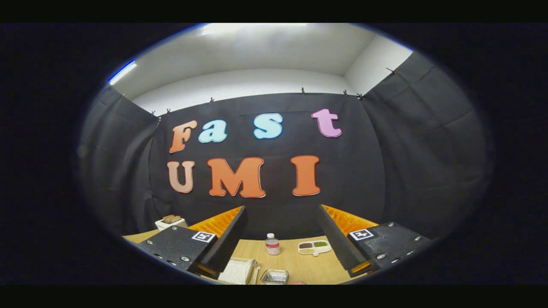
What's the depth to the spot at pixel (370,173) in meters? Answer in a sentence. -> The scene depth at the spot at pixel (370,173) is 0.766 m.
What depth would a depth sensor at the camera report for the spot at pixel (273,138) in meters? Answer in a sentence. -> From the lens, the spot at pixel (273,138) is about 0.821 m away.
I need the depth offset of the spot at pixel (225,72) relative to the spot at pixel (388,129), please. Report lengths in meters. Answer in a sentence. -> Measured from the camera, the spot at pixel (225,72) sits behind the spot at pixel (388,129) by 0.476 m.
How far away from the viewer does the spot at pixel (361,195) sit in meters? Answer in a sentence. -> The distance from the camera to the spot at pixel (361,195) is 0.741 m.
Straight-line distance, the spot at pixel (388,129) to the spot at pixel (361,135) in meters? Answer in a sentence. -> The estimated distance from the spot at pixel (361,135) to the spot at pixel (388,129) is 0.223 m.
